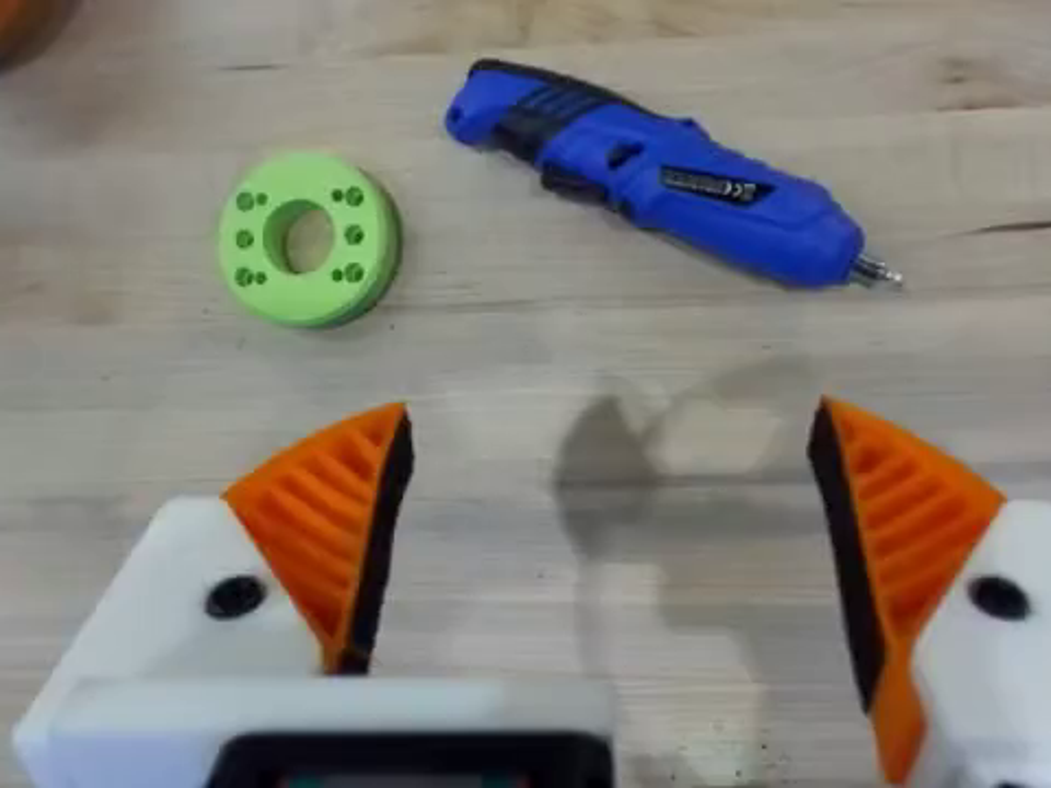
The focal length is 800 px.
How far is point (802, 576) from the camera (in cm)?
38.6
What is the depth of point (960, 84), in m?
0.39
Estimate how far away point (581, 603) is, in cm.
39.7
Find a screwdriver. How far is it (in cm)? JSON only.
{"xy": [627, 160], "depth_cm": 36.6}
